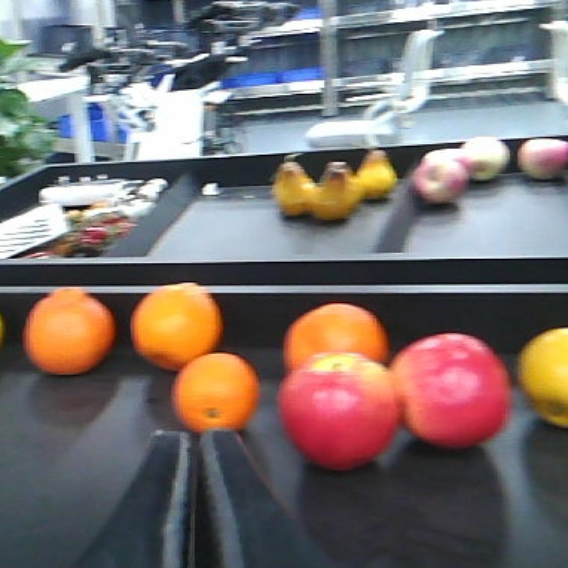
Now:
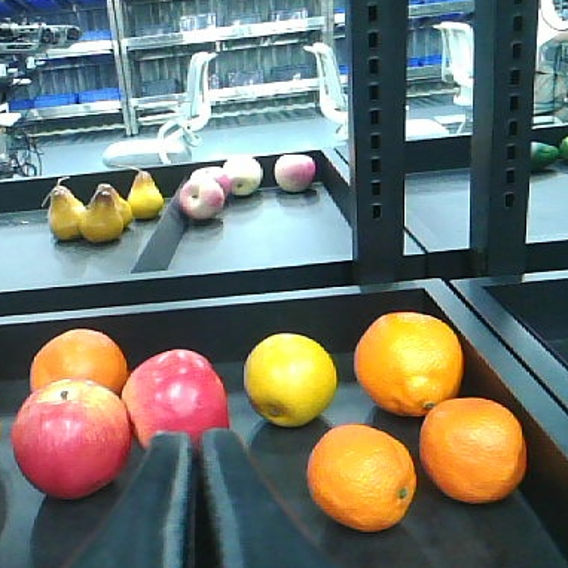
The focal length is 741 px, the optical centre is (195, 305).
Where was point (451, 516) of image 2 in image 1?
out of view
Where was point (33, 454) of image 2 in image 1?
[304, 420]
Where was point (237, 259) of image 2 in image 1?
[486, 246]
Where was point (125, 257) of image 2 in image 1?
[356, 238]
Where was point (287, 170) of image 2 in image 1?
[539, 154]
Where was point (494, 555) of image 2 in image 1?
out of view
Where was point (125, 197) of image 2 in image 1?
[357, 176]
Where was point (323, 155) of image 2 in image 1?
out of view
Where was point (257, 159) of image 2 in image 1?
[504, 142]
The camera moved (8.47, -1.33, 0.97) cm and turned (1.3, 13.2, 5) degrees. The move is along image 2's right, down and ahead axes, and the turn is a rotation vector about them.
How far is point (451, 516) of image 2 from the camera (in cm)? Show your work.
Match in image 1: out of view, so can't triangulate
Depth by eye ~ 53.8 cm
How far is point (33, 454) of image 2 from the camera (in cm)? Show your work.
Match in image 1: (304, 420)
Lens distortion: small
With the camera's turn undone = (304, 420) rotated by (-1.3, -13.2, -5) degrees = (143, 434)
Shift in x = 143 - 33 = 110 px
Pixels from centre = 143 - 195 = -52 px
Depth = (focal length * move right - pixels from centre * move ahead) / shift = (741 * 8.47 - (-52) * 0.97) / 110 = (6276.27 - (-50.44)) / 110 = 6326.71 / 110 = 57.5 cm
